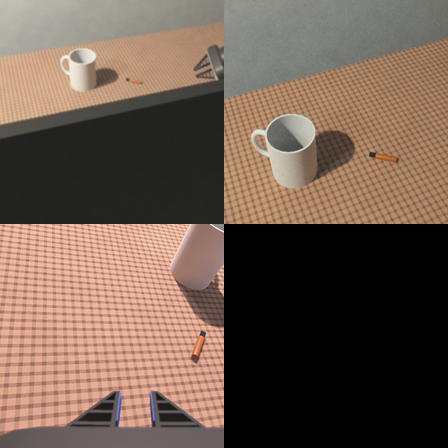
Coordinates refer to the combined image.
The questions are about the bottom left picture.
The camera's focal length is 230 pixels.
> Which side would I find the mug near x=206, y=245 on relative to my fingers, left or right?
That's right.
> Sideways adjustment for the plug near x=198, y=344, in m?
It's 0.093 m right.
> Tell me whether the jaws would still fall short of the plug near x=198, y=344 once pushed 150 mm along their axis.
yes
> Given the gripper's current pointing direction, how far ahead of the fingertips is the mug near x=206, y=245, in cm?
Approx. 26.6 cm.
